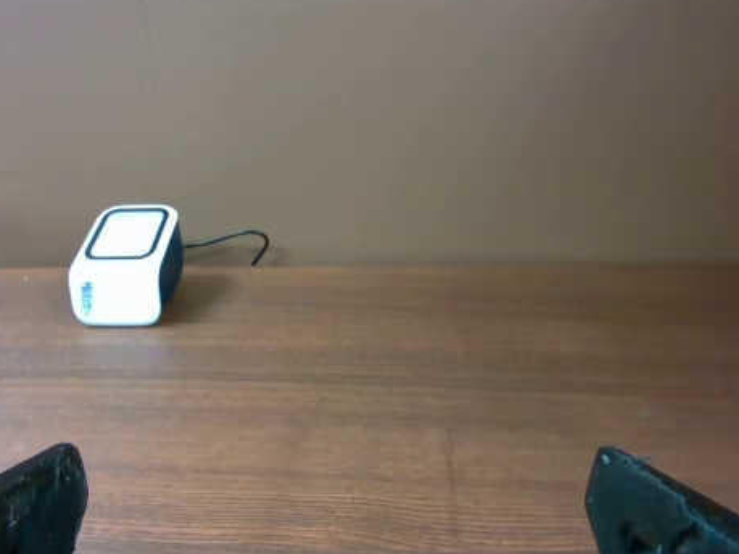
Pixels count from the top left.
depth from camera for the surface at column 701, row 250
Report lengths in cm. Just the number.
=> 65.0
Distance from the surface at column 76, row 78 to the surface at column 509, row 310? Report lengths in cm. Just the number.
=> 52.0
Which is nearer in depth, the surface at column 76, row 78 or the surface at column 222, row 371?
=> surface at column 222, row 371
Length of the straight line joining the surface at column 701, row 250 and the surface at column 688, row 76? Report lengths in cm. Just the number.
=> 20.9
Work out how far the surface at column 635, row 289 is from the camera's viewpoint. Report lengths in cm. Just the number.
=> 58.2
